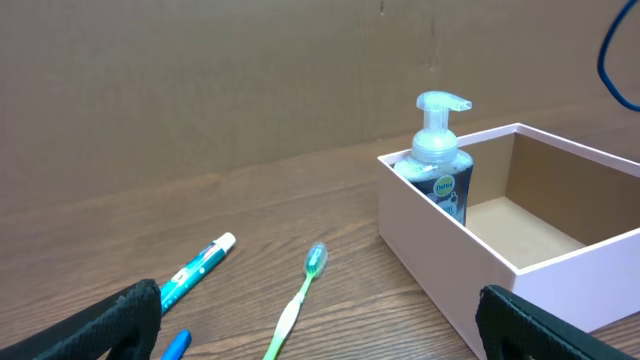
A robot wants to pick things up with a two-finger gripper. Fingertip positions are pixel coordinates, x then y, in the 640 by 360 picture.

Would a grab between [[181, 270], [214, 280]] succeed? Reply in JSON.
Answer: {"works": true}

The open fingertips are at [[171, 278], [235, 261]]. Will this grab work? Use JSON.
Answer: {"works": true}

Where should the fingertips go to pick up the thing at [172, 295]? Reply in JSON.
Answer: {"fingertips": [[184, 264], [223, 277]]}

